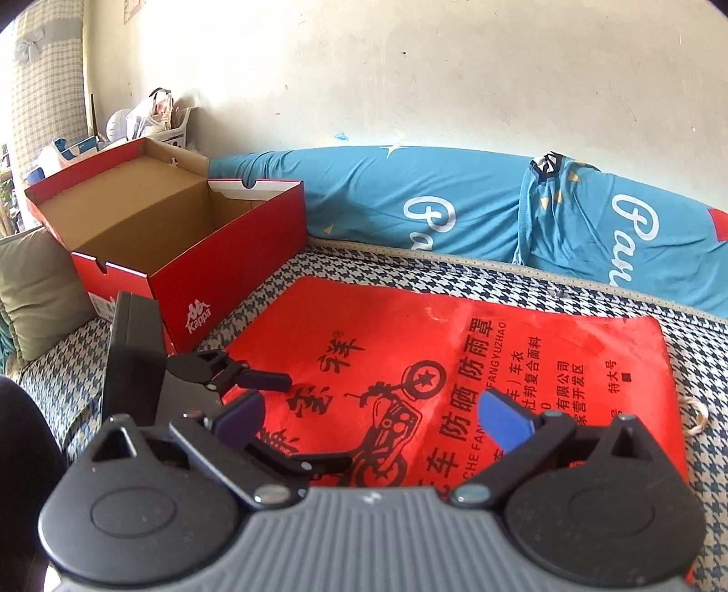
The bed located at 591,291 lies at roughly 39 cm from the camera.
The open shoebox located at 182,237 lies at roughly 56 cm from the camera.
The point at 546,147 lies at roughly 44 cm from the camera.
The point at 467,510 lies at roughly 5 cm from the camera.
